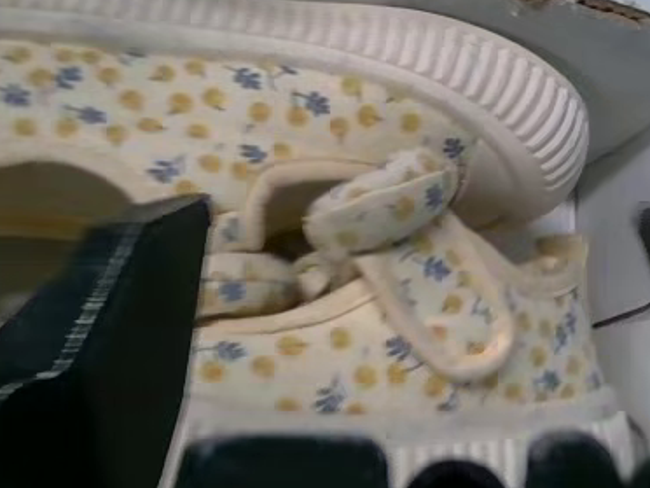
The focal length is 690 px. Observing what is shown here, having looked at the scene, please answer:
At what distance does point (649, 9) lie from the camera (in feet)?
0.526

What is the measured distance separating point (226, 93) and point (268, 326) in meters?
0.054

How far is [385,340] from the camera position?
15.1 centimetres

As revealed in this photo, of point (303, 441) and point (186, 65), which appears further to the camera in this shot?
point (186, 65)

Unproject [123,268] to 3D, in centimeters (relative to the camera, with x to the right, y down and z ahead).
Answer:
(-2.0, 0.2, 7.3)

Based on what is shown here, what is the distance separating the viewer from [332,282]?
0.157m

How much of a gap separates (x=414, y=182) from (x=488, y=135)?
1.11 inches

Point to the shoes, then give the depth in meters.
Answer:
(262, 144), 0.158 meters

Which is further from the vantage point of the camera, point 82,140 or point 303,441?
point 82,140

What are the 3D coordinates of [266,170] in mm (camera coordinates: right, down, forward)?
(-13, -17, 156)

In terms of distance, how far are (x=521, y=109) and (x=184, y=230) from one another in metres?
0.104

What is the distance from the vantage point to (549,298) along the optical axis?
173 mm

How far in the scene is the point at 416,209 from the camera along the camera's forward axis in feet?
0.509

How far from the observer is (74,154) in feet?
0.486

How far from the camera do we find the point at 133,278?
0.072m

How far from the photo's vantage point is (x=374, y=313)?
0.152 metres

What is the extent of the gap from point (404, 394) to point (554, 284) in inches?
2.15
